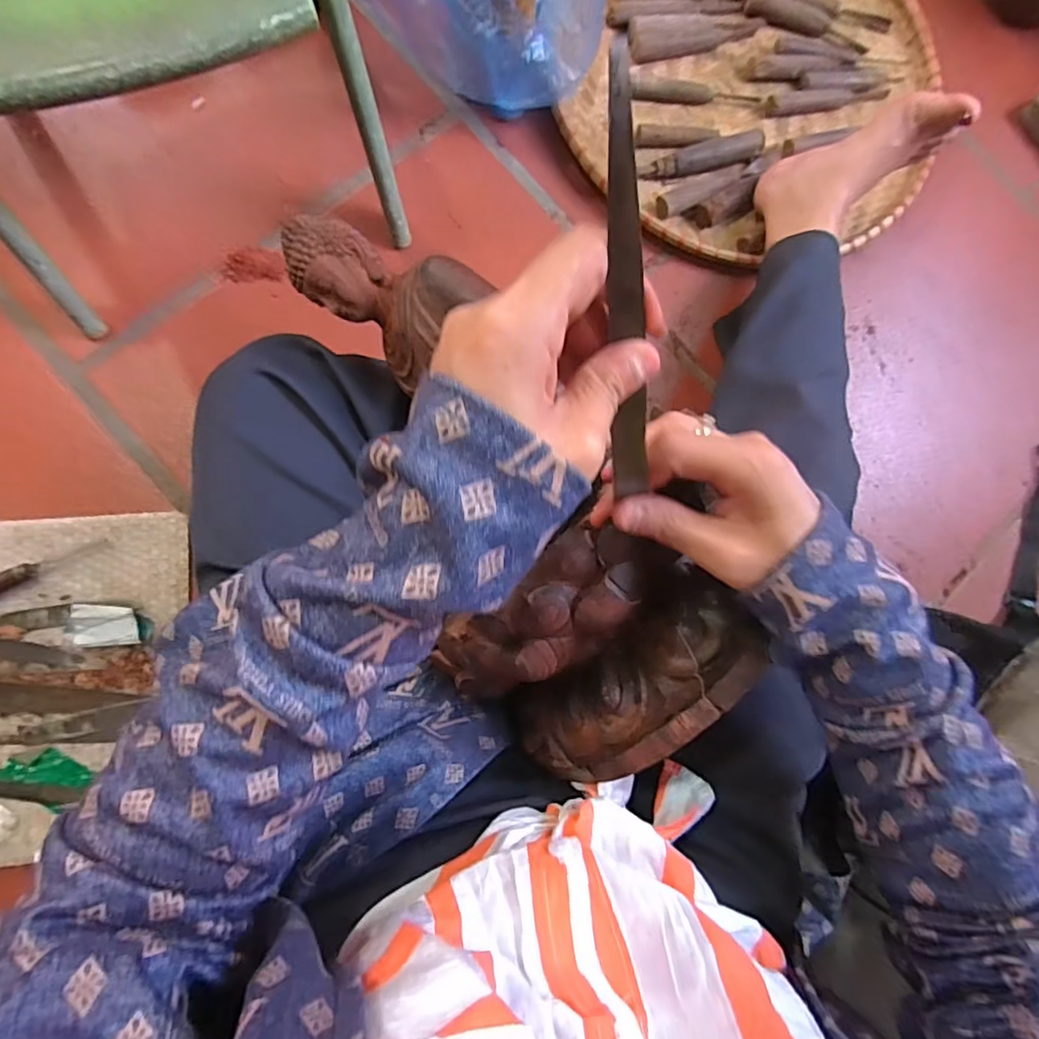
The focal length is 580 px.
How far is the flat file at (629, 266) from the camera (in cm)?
20.6
